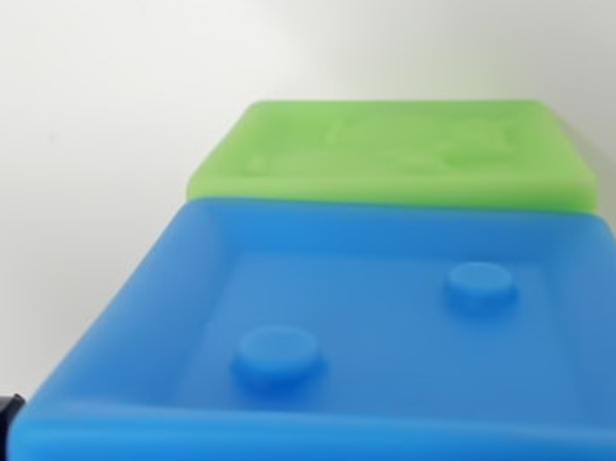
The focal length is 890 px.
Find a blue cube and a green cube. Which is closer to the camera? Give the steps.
Blue cube: pixel (329, 407), depth ≈ 7.2 cm
Green cube: pixel (387, 152), depth ≈ 13.1 cm
Depths: 7.2 < 13.1
Closer to the camera: blue cube
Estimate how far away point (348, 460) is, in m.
0.07
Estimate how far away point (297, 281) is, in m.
0.09
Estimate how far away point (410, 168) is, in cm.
12.2
